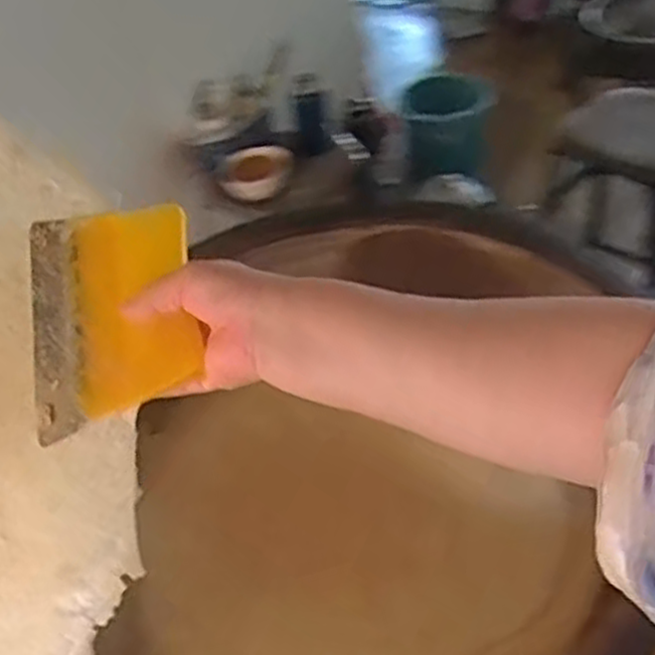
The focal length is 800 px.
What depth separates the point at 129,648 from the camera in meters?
0.786

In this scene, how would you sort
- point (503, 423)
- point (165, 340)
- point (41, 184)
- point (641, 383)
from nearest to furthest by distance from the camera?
point (641, 383), point (503, 423), point (165, 340), point (41, 184)

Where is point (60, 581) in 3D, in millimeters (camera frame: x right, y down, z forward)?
(-159, 151, 476)

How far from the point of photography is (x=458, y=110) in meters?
1.980

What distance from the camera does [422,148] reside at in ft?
7.331

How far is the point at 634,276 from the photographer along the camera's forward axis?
6.028ft

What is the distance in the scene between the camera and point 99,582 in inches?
18.72

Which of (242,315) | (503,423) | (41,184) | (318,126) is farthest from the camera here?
(318,126)

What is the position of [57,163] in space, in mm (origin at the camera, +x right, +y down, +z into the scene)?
(-195, -119, 579)

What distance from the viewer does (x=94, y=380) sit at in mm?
499

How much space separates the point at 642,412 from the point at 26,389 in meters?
0.362

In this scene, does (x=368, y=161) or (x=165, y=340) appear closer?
(x=165, y=340)

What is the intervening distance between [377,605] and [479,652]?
0.109 m

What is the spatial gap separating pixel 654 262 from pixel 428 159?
679mm

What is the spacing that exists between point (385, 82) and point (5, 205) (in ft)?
8.017

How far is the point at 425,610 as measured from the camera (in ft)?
2.636

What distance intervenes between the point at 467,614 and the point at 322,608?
0.481 feet

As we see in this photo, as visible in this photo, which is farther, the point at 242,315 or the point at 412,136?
the point at 412,136

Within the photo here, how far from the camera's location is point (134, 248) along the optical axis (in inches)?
21.18

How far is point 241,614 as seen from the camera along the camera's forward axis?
0.815 meters

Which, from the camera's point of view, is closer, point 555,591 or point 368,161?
point 555,591

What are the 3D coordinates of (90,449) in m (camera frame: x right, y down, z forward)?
(-0.145, 0.074, 0.488)
